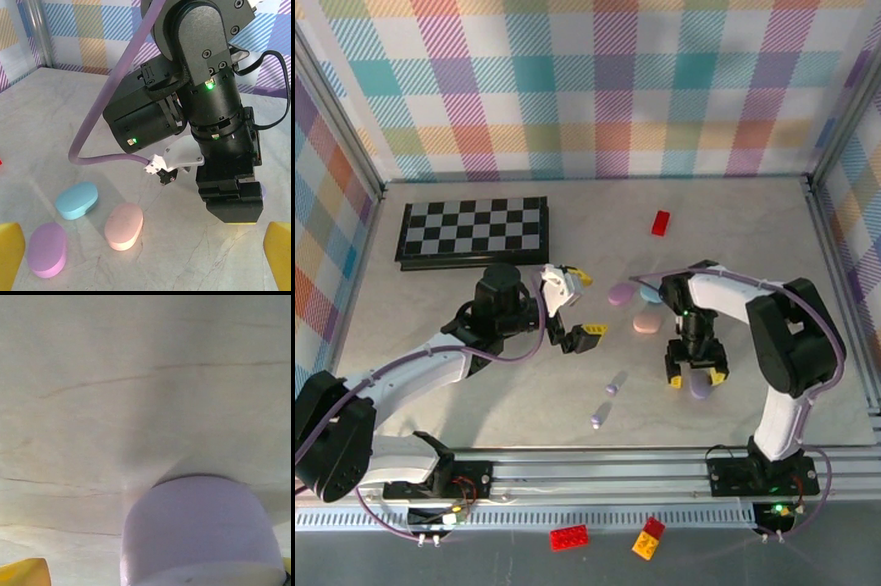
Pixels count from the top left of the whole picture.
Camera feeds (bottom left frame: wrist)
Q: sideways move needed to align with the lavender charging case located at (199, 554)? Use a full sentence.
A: The left/right displacement of the lavender charging case located at (199, 554) relative to the tool tip is 8 mm to the right.
